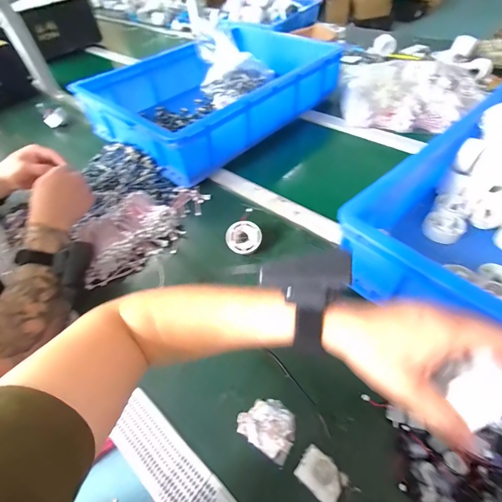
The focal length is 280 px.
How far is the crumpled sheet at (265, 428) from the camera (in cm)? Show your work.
Edge pixels: (238, 414), (289, 454)
True size ≈ 7.8 cm
Size in the image = √((289 - 238)² + (454 - 414)²) = 65 px
Distance from the camera = focal length × true size / size in the image = 280 × 7.8 / 65 = 33.6 cm
